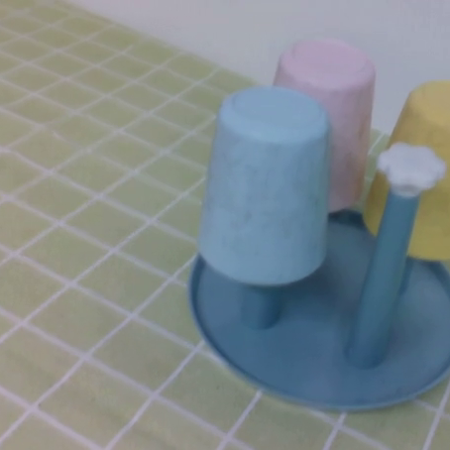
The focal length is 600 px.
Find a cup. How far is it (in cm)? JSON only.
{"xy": [264, 183], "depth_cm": 29.7}
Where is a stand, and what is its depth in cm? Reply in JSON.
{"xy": [289, 366], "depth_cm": 36.9}
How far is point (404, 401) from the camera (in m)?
0.364
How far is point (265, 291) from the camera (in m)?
0.370
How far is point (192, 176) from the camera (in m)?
0.503
